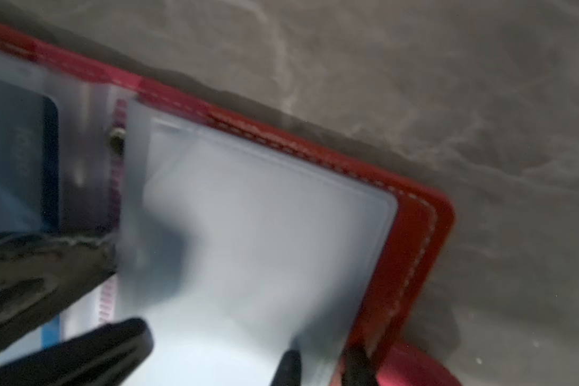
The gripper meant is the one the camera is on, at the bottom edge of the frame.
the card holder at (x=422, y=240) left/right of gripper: right
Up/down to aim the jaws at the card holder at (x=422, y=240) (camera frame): up
